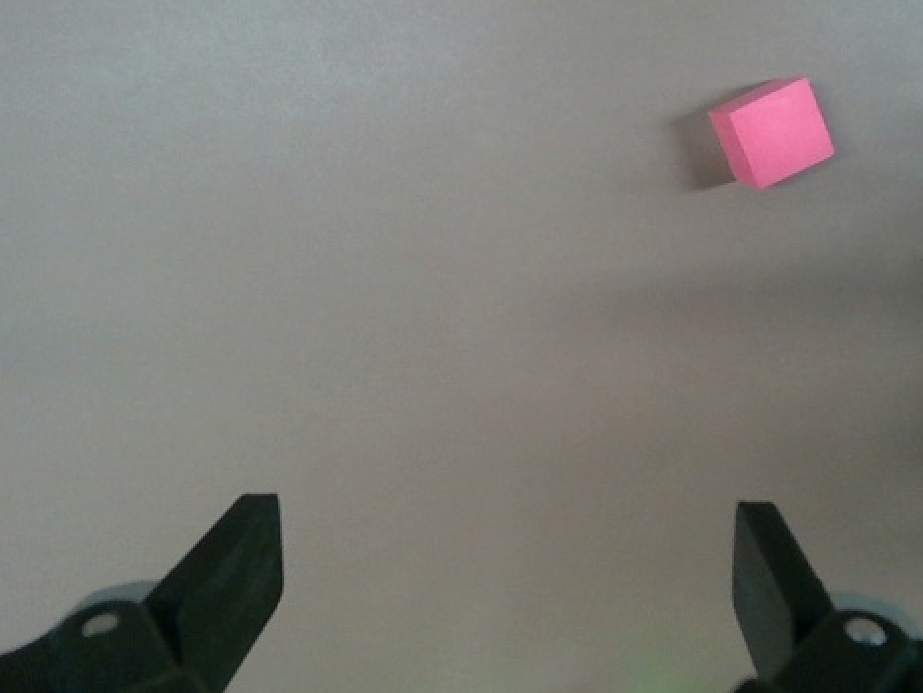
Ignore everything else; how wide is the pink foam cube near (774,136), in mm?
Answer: That'd be about 69 millimeters.
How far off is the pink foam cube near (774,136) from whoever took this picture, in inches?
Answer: I'd say 21.1 inches.
